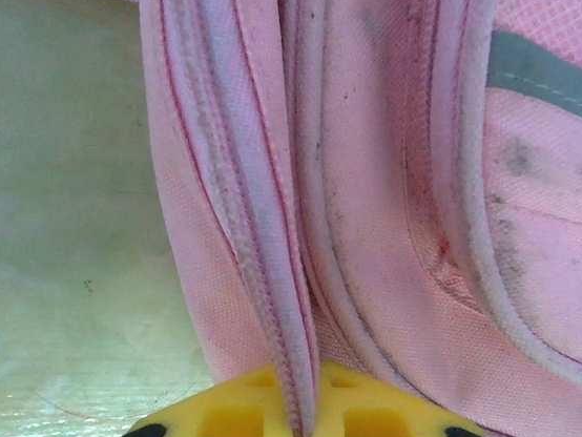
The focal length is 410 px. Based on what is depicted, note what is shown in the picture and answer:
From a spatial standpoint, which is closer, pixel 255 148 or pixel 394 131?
pixel 255 148

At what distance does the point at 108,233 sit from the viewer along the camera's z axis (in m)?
0.118

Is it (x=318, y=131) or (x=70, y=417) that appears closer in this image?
(x=318, y=131)

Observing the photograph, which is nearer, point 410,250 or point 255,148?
point 255,148

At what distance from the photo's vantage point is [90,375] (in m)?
0.120

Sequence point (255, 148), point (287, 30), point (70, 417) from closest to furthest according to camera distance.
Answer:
point (255, 148) < point (287, 30) < point (70, 417)

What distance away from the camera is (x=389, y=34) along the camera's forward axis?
0.097 m

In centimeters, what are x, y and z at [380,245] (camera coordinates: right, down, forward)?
(2.2, 0.7, 10.1)

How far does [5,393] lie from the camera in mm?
111

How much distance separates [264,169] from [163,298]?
81mm

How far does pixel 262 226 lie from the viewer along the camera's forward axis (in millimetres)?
61

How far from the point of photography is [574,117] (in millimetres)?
100

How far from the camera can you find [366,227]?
10.0cm

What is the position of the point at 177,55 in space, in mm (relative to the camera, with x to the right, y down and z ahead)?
(-16, -22, 57)

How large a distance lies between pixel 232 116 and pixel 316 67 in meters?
0.041

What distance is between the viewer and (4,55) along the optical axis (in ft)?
0.340

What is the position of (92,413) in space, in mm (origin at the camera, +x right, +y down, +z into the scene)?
(-59, 58, 121)

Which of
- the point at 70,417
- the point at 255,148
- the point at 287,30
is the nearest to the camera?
the point at 255,148

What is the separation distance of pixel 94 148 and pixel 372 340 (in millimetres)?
90

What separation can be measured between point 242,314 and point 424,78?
0.221ft

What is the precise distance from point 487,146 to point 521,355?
5.4 centimetres

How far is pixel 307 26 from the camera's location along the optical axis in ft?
0.297

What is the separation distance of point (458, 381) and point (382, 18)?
0.091 metres
